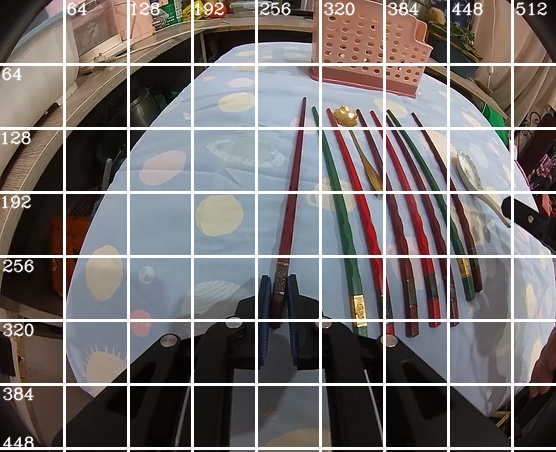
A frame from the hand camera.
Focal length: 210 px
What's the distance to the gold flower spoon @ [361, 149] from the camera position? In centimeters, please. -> 18.7 centimeters.
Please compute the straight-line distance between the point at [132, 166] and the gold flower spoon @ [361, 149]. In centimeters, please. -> 23.0 centimeters.
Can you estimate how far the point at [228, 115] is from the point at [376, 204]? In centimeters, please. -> 17.6 centimeters.
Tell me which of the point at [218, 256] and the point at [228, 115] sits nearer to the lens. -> The point at [218, 256].
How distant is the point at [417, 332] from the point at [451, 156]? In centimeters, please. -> 22.1 centimeters.
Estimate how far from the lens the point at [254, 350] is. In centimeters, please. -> 6.4 centimeters.
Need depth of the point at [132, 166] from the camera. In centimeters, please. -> 17.6 centimeters.
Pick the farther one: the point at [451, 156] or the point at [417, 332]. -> The point at [451, 156].
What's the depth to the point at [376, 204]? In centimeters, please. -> 15.7 centimeters.
